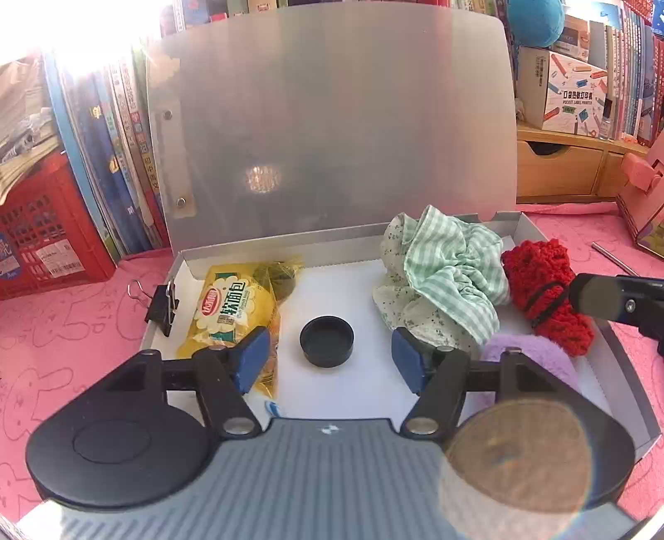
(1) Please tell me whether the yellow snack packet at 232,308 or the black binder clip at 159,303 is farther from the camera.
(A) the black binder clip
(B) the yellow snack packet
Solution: A
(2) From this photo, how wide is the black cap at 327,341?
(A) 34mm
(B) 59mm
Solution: A
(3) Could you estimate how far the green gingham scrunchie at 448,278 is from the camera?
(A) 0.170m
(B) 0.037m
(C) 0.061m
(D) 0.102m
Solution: A
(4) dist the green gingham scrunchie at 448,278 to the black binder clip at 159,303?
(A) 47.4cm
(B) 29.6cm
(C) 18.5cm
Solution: C
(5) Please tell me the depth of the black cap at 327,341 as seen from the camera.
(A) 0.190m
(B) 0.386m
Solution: A
